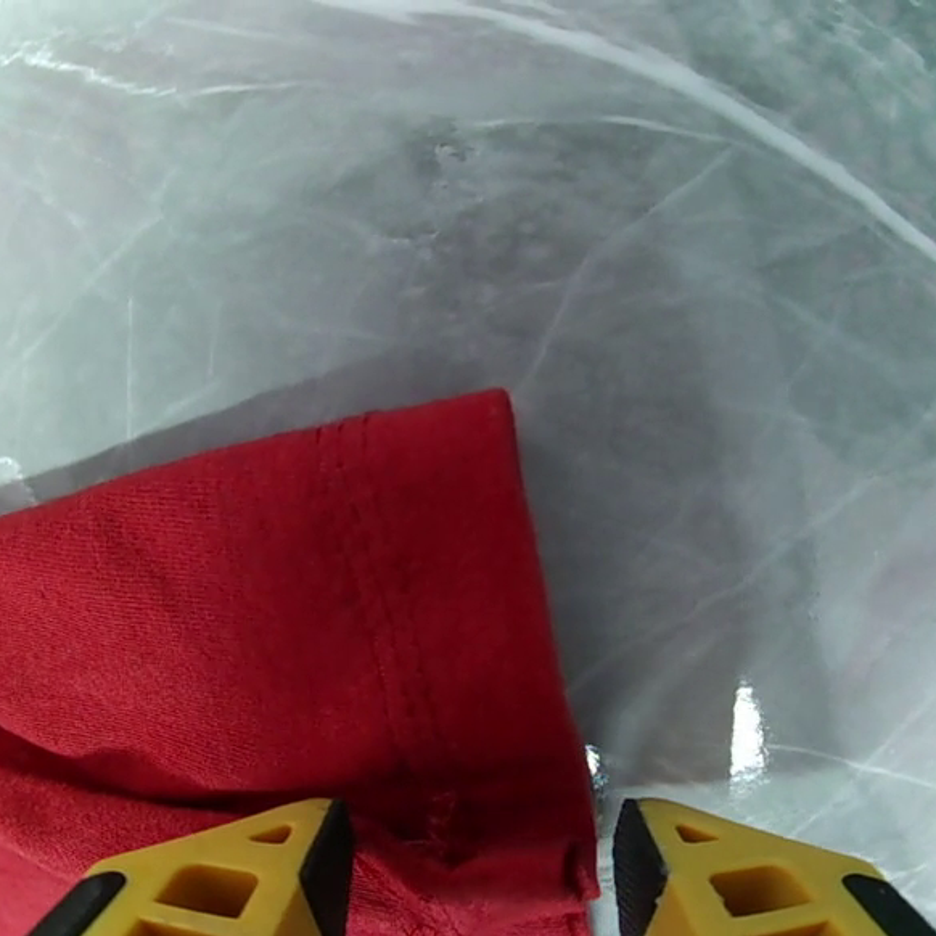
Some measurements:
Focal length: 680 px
- Please give the horizontal and the vertical move that line up the jaws with the red cloth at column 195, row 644.
A. left 1.7 inches, then down 0.9 inches
B. right 1.7 inches, then up 0.9 inches
C. right 1.7 inches, then down 0.9 inches
D. left 1.7 inches, then up 0.9 inches
- D.
- What is the remaining forward travel for the fingers to reach the red cloth?
A. 1.0 inches
B. 0.5 inches
- B.
